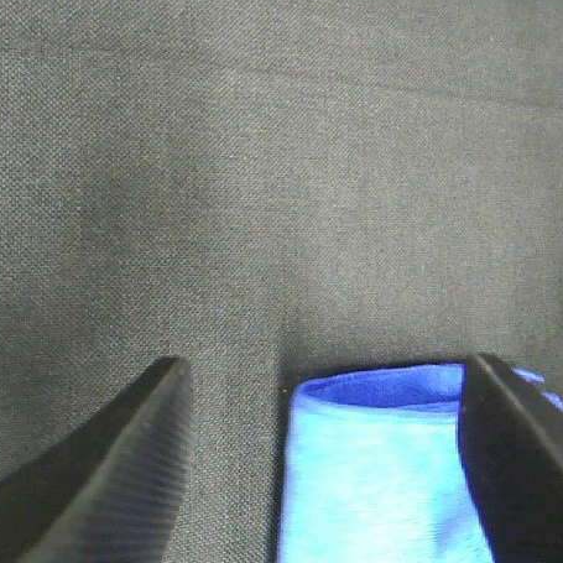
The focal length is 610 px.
- the towel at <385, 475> horizontal offset from tool tip: Right: 28 millimetres.
- the towel ahead of fingertips along the approach axis: 112 millimetres.
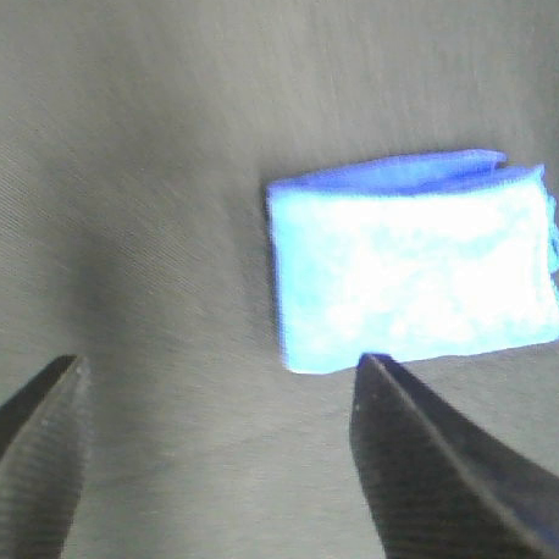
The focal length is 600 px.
- the towel at <415, 259> horizontal offset from tool tip: Right: 114 millimetres.
- the towel at <415, 259> ahead of fingertips along the approach axis: 215 millimetres.
